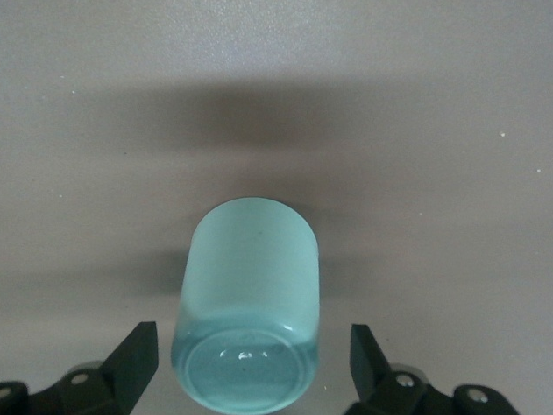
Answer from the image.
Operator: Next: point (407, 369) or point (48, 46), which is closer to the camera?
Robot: Point (48, 46).
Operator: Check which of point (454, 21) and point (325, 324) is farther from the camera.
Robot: Point (325, 324).
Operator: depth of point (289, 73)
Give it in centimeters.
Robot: 16.2cm.
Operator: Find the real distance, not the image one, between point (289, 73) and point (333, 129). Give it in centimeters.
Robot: 3.5cm.
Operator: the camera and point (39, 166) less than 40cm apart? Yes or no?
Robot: Yes.
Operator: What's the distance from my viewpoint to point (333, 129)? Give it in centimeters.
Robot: 17.2cm.
